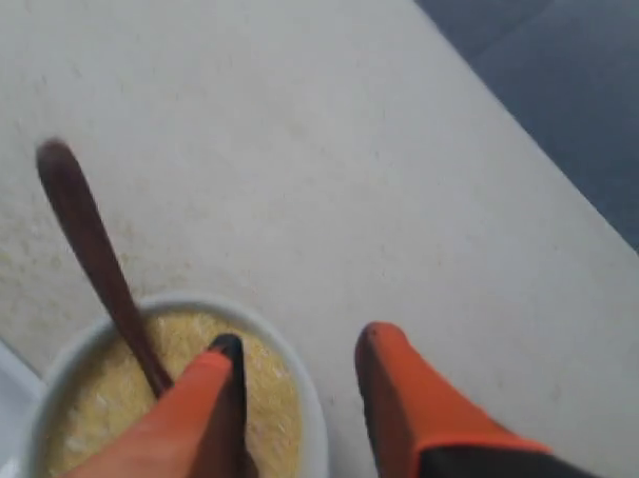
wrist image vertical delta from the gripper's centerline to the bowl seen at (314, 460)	10.9 cm down
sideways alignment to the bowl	0.6 cm right
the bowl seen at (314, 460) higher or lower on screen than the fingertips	lower
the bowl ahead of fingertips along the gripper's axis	8.6 cm
